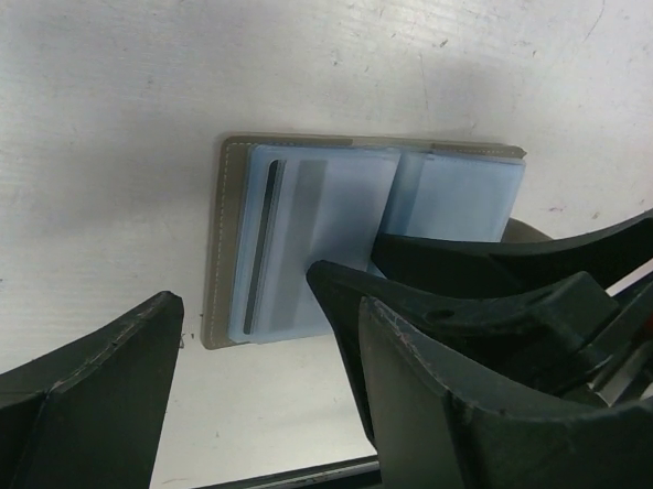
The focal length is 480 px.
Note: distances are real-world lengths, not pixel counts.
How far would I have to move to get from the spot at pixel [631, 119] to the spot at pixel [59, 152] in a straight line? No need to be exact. around 12 inches
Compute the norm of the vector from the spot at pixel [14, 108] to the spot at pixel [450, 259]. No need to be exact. around 7 inches
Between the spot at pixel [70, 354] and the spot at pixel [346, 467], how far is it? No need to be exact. around 11 inches
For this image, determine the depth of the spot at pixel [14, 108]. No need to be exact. around 6 inches
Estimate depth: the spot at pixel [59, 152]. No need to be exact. around 6 inches
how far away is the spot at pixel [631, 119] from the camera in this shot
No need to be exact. around 12 inches
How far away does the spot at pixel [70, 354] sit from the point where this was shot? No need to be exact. around 4 inches
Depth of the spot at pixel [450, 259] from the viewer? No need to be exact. around 8 inches
